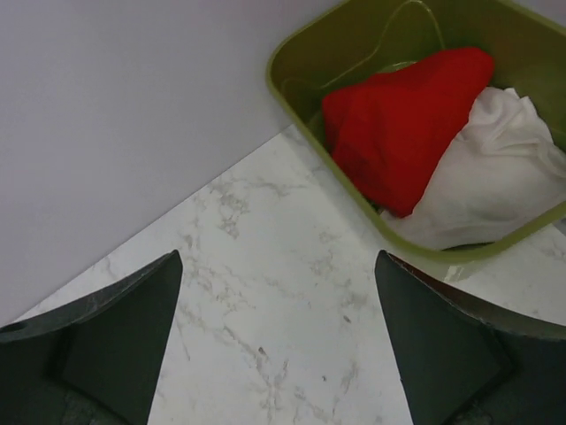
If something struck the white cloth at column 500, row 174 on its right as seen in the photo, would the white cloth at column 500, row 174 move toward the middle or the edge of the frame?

the middle

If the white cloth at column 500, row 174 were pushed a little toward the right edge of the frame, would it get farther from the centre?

yes

